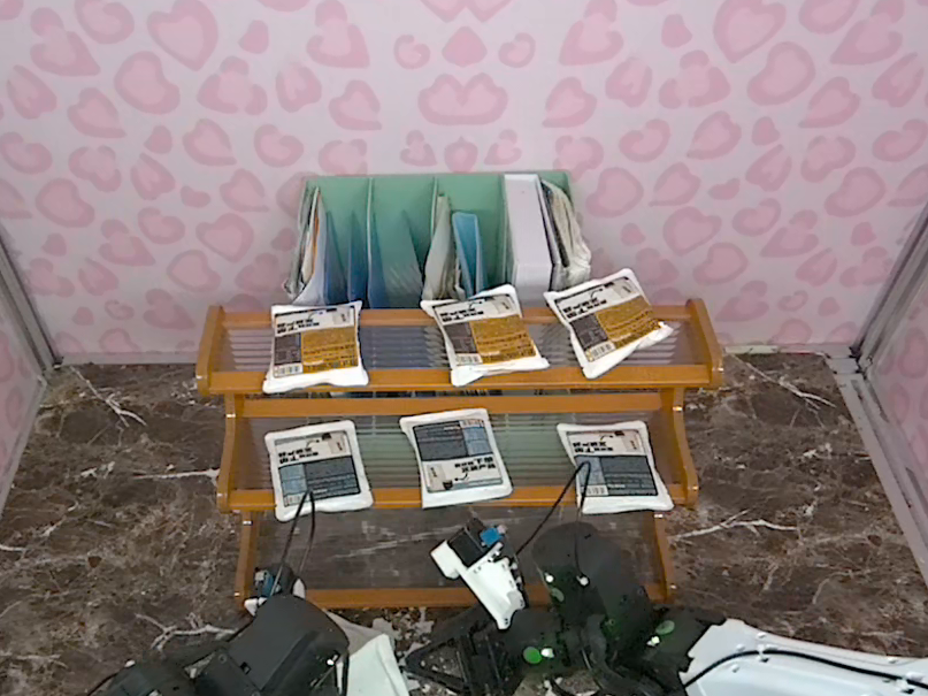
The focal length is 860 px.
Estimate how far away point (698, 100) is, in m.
0.990
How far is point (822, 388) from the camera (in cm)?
119.7
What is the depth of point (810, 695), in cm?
53.8
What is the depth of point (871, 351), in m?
1.250
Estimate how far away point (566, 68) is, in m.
0.964
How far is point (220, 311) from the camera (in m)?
0.859
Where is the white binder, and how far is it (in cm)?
(523, 201), 103.8 cm
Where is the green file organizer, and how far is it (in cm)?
(391, 238), 110.6 cm
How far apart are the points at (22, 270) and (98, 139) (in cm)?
24.5
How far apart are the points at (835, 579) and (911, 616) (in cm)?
8.5
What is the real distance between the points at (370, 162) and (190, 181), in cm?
22.5
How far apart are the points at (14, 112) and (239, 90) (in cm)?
26.1
